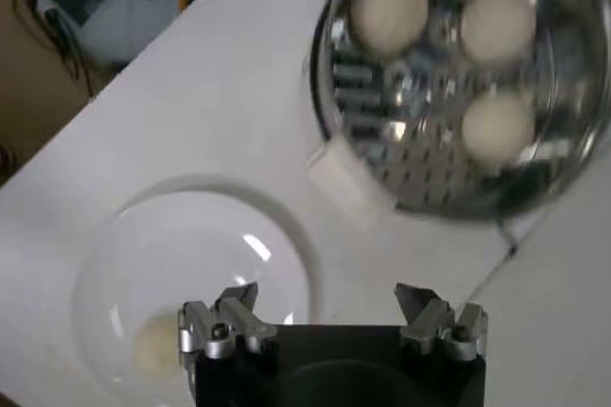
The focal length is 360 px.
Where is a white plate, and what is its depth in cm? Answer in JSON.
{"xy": [192, 243], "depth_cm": 49.3}
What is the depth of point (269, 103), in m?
0.50
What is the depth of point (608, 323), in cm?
52.3
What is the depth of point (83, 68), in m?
1.03
